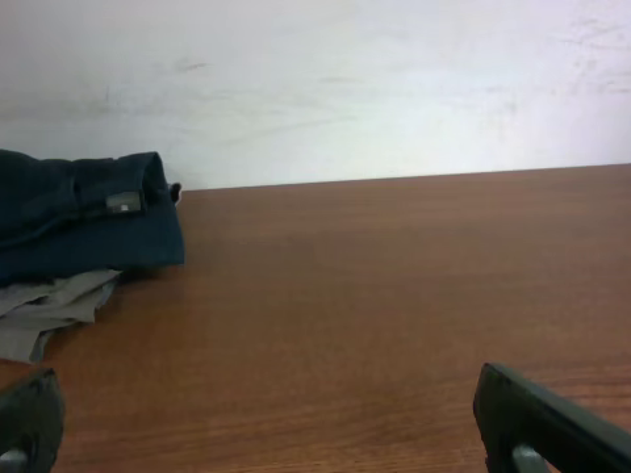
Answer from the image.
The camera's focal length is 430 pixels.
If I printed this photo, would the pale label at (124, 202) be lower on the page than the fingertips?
no
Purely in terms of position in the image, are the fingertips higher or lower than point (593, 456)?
higher
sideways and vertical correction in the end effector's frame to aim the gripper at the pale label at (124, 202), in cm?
13.5 cm to the left, then 7.0 cm down
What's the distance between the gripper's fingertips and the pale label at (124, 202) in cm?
around 32.8 cm
